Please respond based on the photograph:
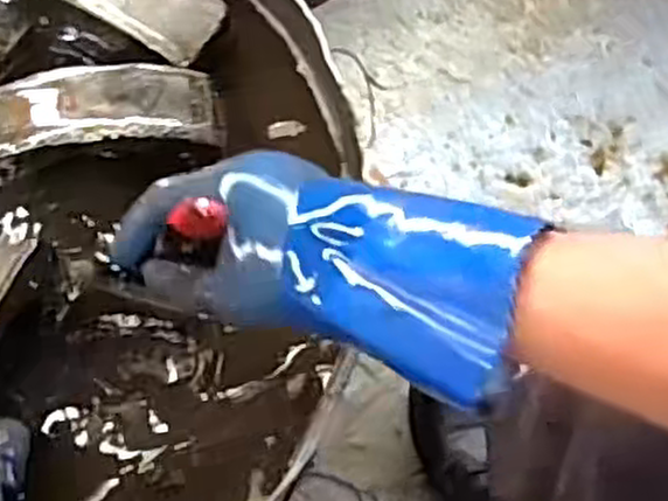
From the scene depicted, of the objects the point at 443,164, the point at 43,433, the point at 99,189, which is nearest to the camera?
the point at 43,433

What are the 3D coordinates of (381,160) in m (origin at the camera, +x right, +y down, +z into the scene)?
(0.053, -0.103, 1.005)

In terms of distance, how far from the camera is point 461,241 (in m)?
0.374

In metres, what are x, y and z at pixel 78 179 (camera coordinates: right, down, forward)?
(-0.174, -0.048, 0.588)

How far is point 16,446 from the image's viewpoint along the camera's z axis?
0.485 m

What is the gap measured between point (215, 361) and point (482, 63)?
0.631m

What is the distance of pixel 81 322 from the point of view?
555 millimetres

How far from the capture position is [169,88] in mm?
577

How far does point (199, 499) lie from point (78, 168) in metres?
0.228

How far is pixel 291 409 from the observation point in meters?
0.546

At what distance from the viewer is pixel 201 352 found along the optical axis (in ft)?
1.848

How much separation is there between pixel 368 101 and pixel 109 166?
18.92 inches

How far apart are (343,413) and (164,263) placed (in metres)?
0.417

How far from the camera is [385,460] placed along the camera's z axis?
0.858 m

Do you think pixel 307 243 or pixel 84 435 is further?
pixel 84 435

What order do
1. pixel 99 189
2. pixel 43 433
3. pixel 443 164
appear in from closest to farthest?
pixel 43 433, pixel 99 189, pixel 443 164

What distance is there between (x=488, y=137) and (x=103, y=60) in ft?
1.782

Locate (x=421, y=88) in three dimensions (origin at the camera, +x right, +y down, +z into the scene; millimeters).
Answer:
(102, -192, 1037)

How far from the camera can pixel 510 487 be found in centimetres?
72.3

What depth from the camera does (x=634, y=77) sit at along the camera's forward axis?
42.56 inches

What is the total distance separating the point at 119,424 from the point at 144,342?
0.170 ft

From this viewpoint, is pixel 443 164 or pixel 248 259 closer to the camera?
pixel 248 259

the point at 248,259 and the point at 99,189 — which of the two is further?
the point at 99,189
